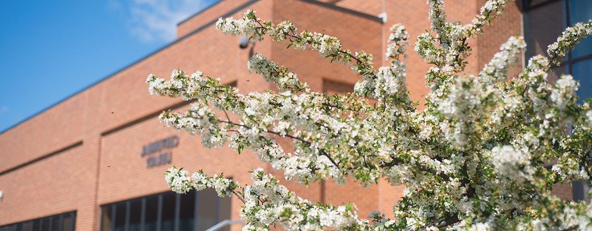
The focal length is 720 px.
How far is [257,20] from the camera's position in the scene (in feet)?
24.5

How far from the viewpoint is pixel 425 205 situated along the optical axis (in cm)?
704

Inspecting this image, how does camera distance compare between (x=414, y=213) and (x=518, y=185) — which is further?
(x=414, y=213)

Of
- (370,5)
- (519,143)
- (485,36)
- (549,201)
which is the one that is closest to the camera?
(549,201)

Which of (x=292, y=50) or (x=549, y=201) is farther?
(x=292, y=50)

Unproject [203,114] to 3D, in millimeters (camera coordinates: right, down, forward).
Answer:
(-784, -10, 6141)

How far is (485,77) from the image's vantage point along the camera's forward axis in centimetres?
599

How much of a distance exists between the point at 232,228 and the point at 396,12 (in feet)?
21.9

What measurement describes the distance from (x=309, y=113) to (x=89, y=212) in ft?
63.4

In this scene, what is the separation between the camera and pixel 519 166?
17.9ft

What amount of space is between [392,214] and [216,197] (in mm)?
4392

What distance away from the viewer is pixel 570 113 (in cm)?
576

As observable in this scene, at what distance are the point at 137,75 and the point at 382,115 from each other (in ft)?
55.2

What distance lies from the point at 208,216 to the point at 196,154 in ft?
5.76

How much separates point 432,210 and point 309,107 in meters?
1.79

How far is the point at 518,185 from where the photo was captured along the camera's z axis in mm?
5902

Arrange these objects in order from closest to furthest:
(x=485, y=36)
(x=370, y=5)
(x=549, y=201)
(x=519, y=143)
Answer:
(x=549, y=201) → (x=519, y=143) → (x=485, y=36) → (x=370, y=5)

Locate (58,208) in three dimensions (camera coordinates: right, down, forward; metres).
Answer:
(-8.69, 3.41, 26.45)

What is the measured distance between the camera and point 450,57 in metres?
7.60

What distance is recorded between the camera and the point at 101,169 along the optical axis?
78.5ft

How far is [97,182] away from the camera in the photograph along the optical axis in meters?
23.9

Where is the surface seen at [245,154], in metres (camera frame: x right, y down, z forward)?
(-1.17, 0.89, 16.69)

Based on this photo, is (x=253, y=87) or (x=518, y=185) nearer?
(x=518, y=185)
